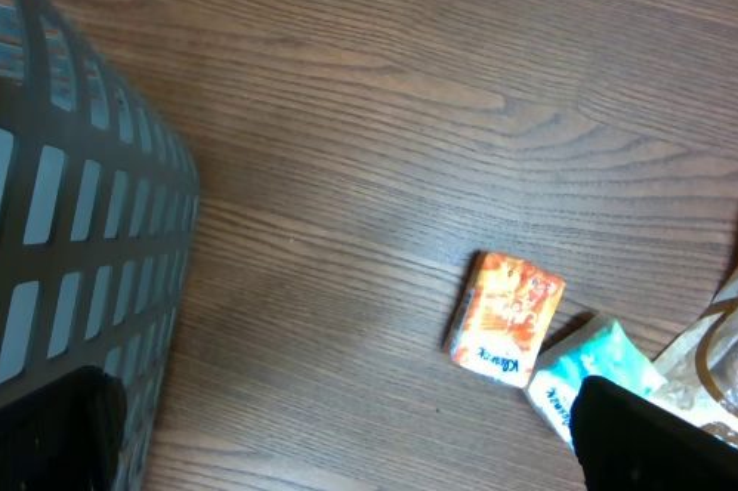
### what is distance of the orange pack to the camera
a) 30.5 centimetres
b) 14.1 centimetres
a) 30.5 centimetres

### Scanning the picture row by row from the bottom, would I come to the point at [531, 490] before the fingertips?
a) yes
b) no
a) yes

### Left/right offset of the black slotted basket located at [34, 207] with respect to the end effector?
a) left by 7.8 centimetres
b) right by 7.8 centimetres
a) left by 7.8 centimetres

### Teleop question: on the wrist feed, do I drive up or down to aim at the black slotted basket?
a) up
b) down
a) up

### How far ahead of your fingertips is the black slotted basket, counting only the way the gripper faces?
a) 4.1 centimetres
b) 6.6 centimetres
a) 4.1 centimetres

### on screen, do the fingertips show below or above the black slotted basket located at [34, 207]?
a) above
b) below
b) below

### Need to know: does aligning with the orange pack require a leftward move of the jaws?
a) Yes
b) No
b) No

